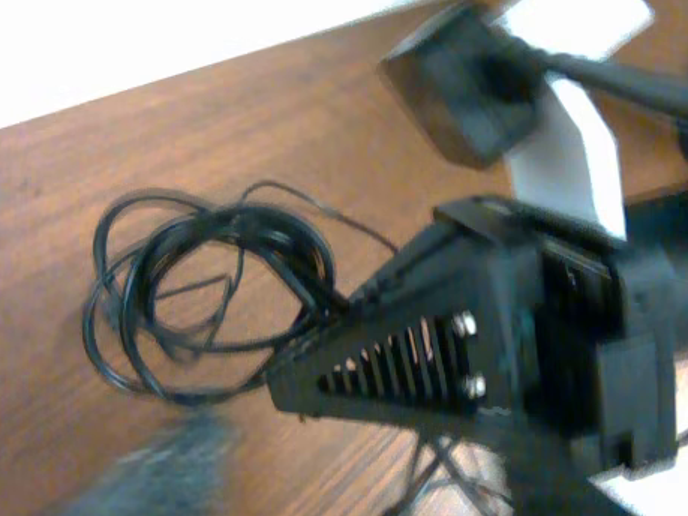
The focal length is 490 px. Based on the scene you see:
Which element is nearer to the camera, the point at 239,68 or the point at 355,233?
the point at 355,233

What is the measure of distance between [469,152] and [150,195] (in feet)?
1.054

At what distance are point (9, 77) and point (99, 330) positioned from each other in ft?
0.763

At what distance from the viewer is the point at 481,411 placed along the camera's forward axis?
0.469 ft

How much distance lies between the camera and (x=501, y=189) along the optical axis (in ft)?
1.753

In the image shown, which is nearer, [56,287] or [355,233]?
[56,287]

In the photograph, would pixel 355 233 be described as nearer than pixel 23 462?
No

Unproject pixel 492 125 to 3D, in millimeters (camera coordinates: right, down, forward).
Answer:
(41, -36, 132)

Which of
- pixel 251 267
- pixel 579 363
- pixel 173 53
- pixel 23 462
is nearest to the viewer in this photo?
pixel 579 363

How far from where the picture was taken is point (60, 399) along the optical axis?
0.291 m

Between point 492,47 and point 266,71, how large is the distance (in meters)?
0.455

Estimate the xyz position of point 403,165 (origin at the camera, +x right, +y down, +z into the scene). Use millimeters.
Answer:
(63, -97, 509)

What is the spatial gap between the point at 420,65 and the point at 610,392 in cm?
9.8

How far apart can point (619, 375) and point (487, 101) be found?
0.257 ft

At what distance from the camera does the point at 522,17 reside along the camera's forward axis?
11.8 cm

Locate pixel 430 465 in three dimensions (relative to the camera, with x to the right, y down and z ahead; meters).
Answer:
(0.060, 0.142, 0.328)

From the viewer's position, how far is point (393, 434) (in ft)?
1.095

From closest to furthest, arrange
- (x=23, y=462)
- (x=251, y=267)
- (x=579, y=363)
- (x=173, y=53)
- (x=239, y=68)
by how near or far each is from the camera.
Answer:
(x=579, y=363) → (x=23, y=462) → (x=251, y=267) → (x=173, y=53) → (x=239, y=68)

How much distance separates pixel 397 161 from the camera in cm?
51.0

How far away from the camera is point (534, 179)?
148 mm

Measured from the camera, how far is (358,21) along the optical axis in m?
0.659

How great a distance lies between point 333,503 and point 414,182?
0.314m

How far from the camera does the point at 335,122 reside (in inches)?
20.39
